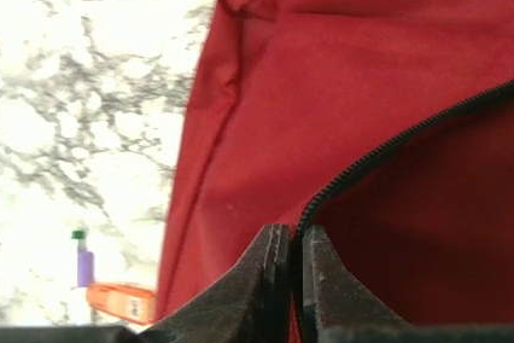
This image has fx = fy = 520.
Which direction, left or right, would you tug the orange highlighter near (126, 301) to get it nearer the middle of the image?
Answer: right
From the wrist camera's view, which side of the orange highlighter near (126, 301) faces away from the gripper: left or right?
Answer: left
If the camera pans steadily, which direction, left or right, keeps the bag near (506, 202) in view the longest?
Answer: right
